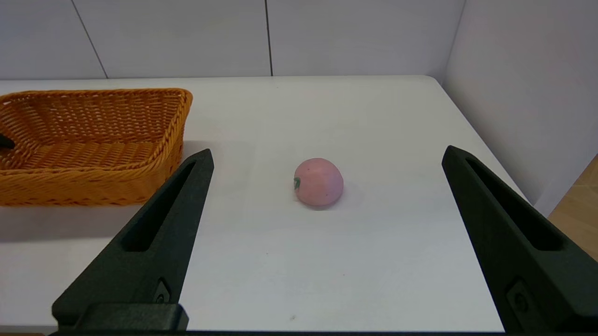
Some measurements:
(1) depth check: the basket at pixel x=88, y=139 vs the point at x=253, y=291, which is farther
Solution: basket at pixel x=88, y=139
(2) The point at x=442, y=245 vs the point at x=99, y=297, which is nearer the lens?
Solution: point at x=99, y=297
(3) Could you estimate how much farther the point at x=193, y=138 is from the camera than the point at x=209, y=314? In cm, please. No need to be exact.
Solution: 24
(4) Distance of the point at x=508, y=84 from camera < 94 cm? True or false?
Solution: True.
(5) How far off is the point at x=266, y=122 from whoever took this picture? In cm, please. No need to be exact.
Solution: 55
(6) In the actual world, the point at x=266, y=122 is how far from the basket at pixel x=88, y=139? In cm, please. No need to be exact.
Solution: 29
